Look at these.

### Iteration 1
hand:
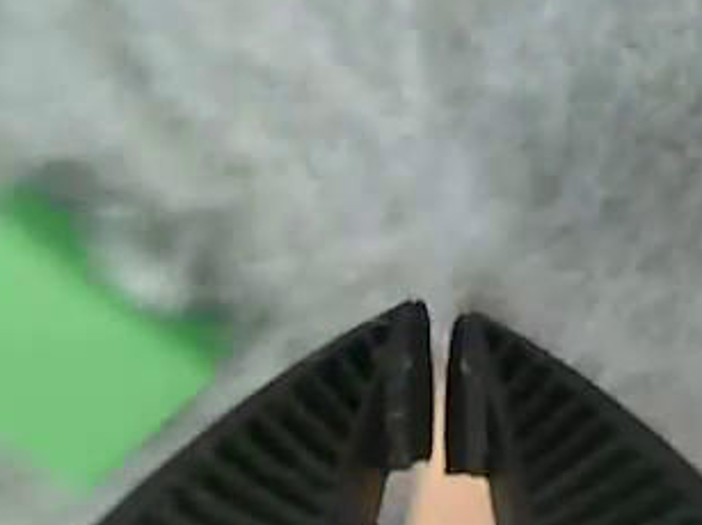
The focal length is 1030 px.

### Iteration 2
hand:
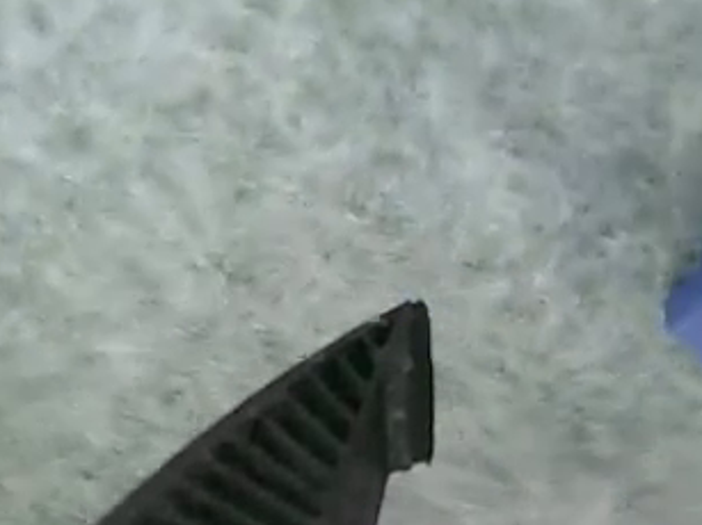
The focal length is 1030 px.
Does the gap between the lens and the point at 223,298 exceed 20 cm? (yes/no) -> No.
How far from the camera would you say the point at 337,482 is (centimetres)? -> 10.1
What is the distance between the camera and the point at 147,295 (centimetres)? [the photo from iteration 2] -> 16.7
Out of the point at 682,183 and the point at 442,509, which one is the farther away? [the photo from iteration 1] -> point at 442,509
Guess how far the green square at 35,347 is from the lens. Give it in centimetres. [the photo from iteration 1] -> 14.9
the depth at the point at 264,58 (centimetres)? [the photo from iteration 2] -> 14.1
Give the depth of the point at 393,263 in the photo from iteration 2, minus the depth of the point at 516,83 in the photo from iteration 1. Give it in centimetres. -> 2.6
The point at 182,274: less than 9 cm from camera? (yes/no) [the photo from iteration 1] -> No.
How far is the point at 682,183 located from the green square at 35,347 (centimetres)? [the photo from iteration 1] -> 9.0
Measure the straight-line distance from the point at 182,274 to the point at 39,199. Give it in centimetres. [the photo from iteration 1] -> 2.1
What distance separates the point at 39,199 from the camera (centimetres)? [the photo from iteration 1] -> 14.5
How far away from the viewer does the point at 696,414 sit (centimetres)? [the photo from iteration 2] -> 15.9
